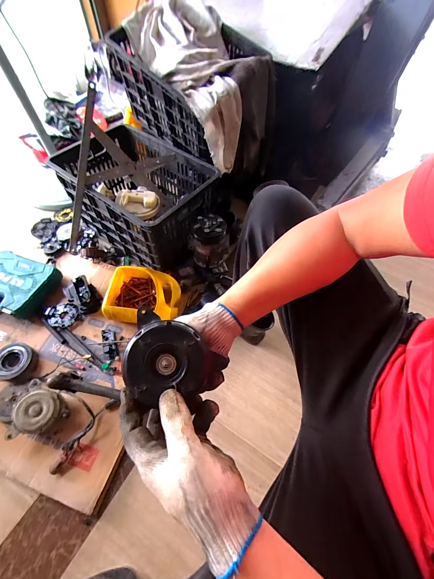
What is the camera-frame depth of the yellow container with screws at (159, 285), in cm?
79.0
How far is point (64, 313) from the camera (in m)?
0.789
